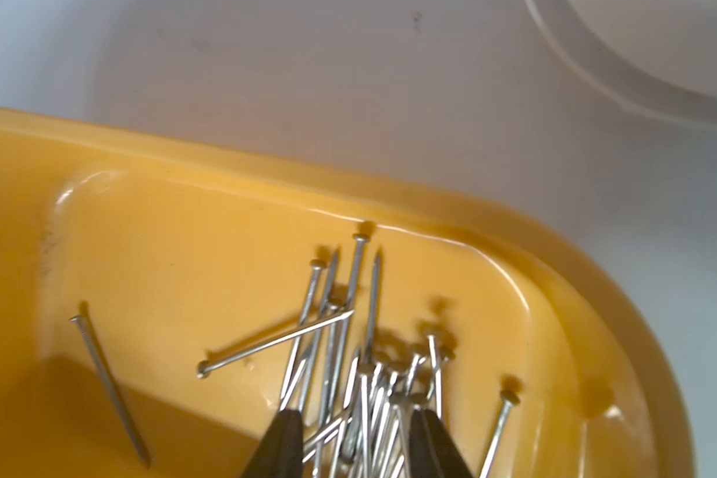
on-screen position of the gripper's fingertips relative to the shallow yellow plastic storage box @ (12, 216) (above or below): below
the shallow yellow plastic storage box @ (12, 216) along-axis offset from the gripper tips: 8.1 cm
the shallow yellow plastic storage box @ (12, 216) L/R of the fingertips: left
